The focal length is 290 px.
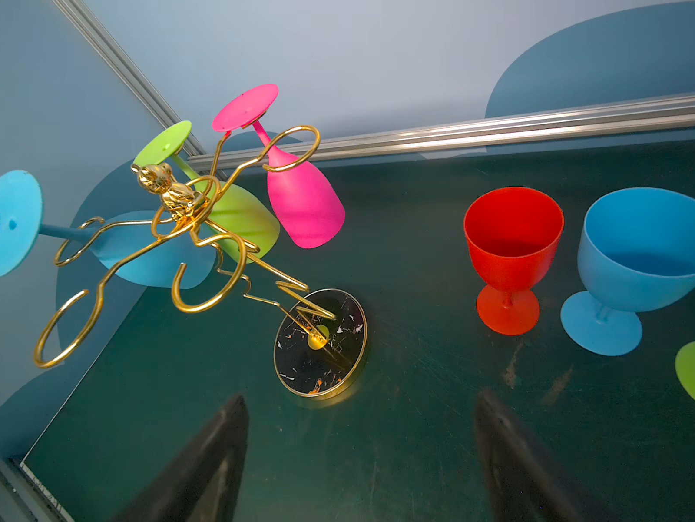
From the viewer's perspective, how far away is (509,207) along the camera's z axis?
30.9 centimetres

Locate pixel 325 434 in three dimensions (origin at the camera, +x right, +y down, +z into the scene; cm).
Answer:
(-2.7, 21.1, 40.4)

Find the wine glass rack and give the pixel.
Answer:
[319, 361]

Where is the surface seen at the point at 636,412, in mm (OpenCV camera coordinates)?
(290, 141, 298)

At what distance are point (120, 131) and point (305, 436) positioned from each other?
2.541 feet

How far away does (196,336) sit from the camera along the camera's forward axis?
1.951ft

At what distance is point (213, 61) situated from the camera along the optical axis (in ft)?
1.970

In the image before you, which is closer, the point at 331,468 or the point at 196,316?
the point at 331,468

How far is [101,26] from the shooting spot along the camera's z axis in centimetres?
61.9

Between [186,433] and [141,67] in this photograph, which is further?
[141,67]

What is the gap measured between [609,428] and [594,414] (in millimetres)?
14

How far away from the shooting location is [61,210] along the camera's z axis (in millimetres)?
641

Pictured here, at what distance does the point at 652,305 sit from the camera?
9.51 inches

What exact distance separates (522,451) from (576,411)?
335 mm

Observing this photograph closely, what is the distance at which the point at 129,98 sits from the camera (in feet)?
2.337

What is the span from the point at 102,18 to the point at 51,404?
78.5cm

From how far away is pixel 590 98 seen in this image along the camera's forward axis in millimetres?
430

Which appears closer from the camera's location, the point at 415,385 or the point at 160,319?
the point at 415,385
